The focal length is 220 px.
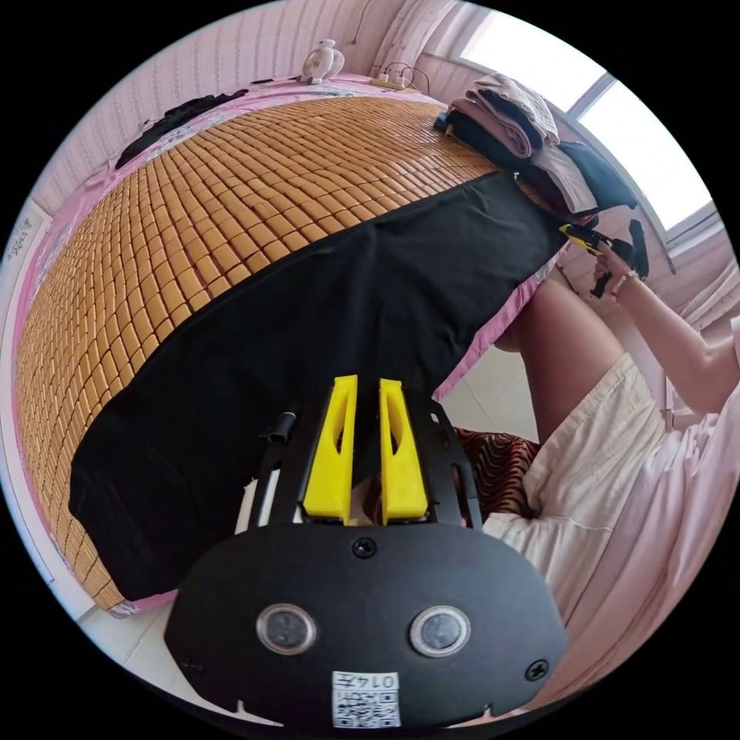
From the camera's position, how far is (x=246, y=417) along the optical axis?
0.190 metres

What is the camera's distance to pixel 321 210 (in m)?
0.268

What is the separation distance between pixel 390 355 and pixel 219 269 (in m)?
0.250

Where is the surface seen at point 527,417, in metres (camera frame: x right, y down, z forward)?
(0.912, 0.240, 1.091)

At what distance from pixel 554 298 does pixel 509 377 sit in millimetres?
863

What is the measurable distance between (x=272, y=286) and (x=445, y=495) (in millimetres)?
249

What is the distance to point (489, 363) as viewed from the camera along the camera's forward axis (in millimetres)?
1077

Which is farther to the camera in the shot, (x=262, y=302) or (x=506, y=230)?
(x=506, y=230)

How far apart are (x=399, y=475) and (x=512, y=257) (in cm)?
45.4

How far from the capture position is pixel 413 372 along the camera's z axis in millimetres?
250

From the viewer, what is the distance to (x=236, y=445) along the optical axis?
0.599 feet

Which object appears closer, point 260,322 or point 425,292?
point 260,322

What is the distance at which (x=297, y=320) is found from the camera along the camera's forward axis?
217 mm

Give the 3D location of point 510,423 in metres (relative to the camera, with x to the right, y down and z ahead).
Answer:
(0.752, 0.257, 1.045)

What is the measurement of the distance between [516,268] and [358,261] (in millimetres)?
309

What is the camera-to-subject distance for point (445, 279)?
275mm

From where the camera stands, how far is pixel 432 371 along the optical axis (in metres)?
0.260

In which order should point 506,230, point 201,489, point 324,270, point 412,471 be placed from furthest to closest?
point 506,230, point 324,270, point 201,489, point 412,471

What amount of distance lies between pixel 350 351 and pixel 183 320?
214 mm

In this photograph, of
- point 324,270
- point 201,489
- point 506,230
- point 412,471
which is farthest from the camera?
point 506,230

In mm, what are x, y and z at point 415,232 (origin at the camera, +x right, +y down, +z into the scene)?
(61, -214, 278)

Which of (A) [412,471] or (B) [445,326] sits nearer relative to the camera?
(A) [412,471]

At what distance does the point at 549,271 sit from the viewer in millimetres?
420
